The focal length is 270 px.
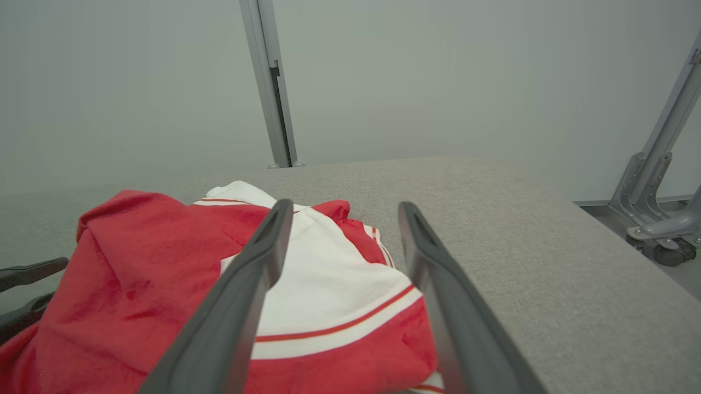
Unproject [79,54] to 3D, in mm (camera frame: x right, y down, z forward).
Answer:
(-623, -321, 580)

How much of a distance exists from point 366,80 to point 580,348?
0.606m

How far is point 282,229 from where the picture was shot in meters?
0.091

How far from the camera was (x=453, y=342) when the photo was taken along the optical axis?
6.1 centimetres

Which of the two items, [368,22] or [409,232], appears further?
[368,22]

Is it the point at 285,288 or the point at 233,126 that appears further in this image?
the point at 233,126

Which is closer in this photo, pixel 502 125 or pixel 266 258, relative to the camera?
pixel 266 258

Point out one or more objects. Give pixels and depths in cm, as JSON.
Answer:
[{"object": "garment", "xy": [329, 284], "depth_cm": 19.8}]

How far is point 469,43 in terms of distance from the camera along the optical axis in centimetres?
59.6

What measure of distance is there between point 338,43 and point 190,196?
1.483 feet

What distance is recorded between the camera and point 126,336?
0.167 metres

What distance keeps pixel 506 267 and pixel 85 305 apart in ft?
1.049

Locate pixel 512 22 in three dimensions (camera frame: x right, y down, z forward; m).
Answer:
(0.358, -0.379, 0.575)

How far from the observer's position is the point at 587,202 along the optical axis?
2.614 ft

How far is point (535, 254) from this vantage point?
24.5 centimetres

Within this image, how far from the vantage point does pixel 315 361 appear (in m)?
0.161

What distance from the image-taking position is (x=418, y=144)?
0.719 m

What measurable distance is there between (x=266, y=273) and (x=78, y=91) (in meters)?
0.880
